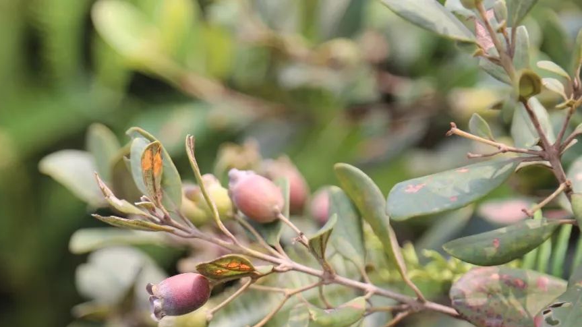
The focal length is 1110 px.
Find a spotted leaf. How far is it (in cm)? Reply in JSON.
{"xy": [447, 189], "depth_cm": 26.7}
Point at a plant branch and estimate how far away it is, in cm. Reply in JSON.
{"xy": [491, 143], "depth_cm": 26.6}
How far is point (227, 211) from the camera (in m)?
0.301
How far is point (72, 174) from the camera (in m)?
0.349
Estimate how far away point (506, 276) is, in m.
0.284
